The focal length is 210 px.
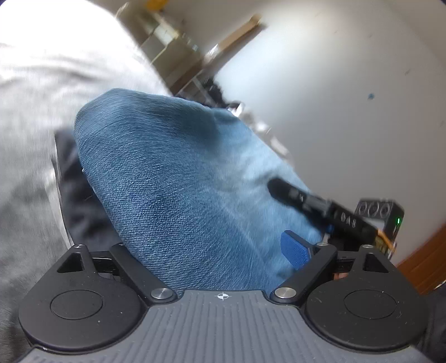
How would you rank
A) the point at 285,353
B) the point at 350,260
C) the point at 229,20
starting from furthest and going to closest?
the point at 229,20 → the point at 350,260 → the point at 285,353

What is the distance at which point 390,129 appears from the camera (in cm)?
123.6

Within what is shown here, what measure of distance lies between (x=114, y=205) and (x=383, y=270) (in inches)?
5.02

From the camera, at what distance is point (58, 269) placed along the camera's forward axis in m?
0.064

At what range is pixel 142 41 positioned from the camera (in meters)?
1.400

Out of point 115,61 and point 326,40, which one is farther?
point 326,40

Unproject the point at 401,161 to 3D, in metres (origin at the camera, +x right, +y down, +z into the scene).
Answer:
(1.435, -0.177, 1.233)

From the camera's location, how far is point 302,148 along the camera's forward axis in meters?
1.527

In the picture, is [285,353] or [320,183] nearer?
[285,353]

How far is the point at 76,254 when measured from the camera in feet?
0.255

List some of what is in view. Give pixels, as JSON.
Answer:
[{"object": "denim jeans", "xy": [180, 190]}]

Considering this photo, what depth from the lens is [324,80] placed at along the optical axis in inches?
54.65

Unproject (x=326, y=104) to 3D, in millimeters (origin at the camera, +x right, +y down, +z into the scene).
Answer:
(800, -622, 1412)

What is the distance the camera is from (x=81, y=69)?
383 mm

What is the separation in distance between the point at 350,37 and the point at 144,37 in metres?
1.804

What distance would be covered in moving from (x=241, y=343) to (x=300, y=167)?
1627 millimetres

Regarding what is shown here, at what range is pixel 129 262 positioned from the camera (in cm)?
8.0

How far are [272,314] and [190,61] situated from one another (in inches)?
76.07
